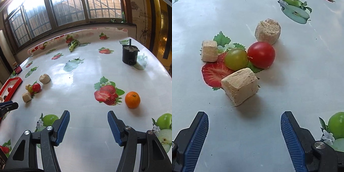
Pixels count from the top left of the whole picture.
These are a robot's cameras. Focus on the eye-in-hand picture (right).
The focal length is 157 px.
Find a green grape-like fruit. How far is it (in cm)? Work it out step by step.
Position in the image: (236, 58)
Opposite edges: (224, 63), (246, 55)
Span in the image = sqrt((246 - 224)^2 + (63 - 55)^2) = 23 px
Real span ≈ 2.7 cm
Distance = focal length * real span / span in the image = 157 * 2.7 / 23 = 18.4 cm
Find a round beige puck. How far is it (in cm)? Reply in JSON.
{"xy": [268, 30], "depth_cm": 19.4}
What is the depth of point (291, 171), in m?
0.132
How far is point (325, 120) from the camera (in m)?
0.167
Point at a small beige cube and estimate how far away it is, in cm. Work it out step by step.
Position in the image: (209, 50)
Opposite edges: (210, 40), (210, 62)
Span in the image = 62 - 40 = 22 px
Real span ≈ 2.5 cm
Distance = focal length * real span / span in the image = 157 * 2.5 / 22 = 17.8 cm
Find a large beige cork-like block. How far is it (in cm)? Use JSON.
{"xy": [240, 86], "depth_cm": 14.7}
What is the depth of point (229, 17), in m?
0.236
